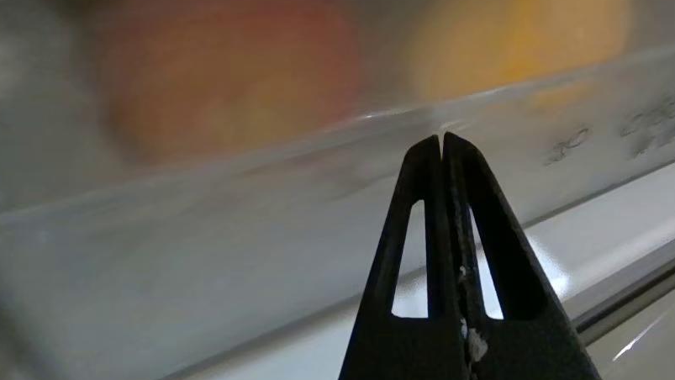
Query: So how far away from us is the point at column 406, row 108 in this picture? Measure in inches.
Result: ~6.4in.
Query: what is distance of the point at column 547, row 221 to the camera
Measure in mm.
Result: ~249mm.
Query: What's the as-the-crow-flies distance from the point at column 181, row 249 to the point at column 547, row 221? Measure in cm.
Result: ~17.0cm.
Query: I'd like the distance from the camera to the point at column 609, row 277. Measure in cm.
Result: ~25.0cm.
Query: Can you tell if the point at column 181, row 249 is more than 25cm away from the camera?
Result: No.
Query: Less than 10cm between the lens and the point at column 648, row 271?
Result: No.
